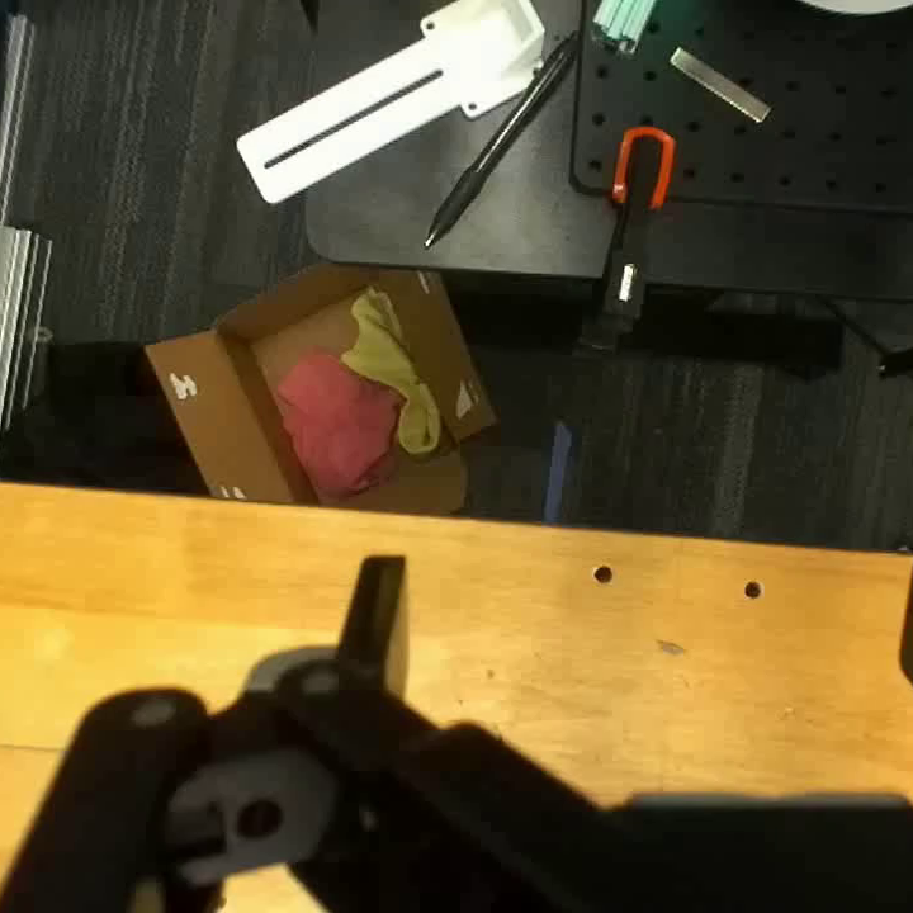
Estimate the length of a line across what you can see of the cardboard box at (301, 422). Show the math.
Physical size ≈ 39.1 cm
Opposite edges: (198, 465), (468, 354)
Apparent size = √((468 − 198)² + (465 − 354)²) = 292 px
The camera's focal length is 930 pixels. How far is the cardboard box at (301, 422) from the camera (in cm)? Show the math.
Distance from the camera = focal length × physical size / apparent size = 930 × 39.1 / 292 = 124.5 cm
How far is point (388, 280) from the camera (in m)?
1.356
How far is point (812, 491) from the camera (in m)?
1.419
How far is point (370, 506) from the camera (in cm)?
139.7
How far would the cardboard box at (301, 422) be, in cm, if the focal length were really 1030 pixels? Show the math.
Distance from the camera = focal length × physical size / apparent size = 1030 × 39.1 / 292 = 137.9 cm
